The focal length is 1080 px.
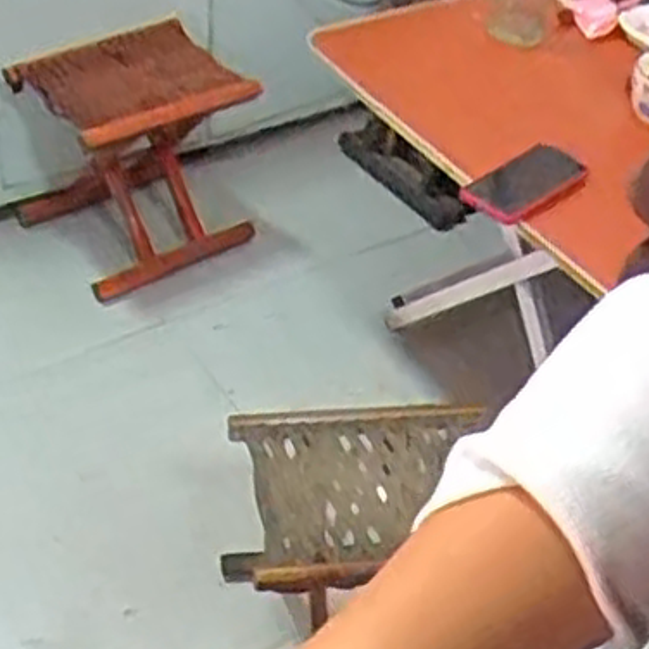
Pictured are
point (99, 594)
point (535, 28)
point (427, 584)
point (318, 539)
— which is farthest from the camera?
point (535, 28)

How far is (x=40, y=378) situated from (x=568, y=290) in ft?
2.455

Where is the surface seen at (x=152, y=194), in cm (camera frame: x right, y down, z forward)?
(-28.6, -21.4, 183.0)

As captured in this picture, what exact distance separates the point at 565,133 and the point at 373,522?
0.730m

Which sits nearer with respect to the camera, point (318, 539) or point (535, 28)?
point (318, 539)

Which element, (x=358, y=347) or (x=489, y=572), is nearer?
(x=489, y=572)

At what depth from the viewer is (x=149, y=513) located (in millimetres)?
1396

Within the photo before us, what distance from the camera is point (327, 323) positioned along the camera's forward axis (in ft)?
5.635

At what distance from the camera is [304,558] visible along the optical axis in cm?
105.6

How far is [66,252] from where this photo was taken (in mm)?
1728

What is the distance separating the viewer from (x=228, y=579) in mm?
1362

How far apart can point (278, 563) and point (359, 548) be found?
0.085 m

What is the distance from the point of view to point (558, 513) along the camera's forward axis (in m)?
0.274

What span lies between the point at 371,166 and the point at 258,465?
1.010 m

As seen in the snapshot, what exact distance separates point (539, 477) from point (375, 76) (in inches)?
48.00

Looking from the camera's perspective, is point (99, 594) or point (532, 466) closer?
point (532, 466)

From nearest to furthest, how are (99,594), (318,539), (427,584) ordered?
(427,584) → (318,539) → (99,594)

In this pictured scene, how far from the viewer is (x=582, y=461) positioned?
27.6cm

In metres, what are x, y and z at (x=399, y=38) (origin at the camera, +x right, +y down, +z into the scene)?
(0.097, -0.367, 1.463)

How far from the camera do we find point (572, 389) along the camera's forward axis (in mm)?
299

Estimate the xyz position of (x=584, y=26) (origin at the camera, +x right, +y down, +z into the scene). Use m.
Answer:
(0.362, -0.410, 1.580)

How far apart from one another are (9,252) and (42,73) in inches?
11.42

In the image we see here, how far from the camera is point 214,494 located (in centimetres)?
143.1
